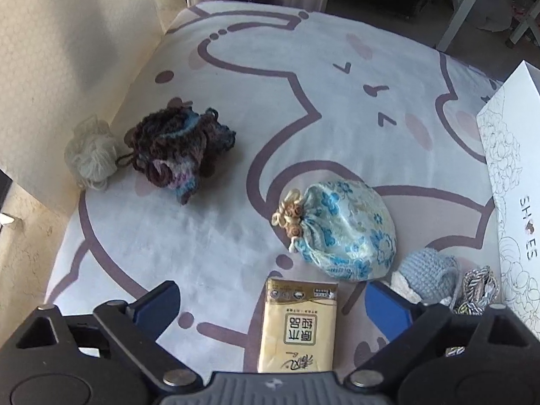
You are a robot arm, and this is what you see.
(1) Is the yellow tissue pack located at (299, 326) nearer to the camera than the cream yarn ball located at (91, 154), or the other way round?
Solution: the yellow tissue pack
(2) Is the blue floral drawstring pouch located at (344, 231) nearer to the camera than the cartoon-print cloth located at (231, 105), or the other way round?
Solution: the blue floral drawstring pouch
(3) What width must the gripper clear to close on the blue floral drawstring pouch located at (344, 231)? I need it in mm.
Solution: ~102 millimetres
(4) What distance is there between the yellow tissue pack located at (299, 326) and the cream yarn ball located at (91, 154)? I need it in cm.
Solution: ~23.6 centimetres
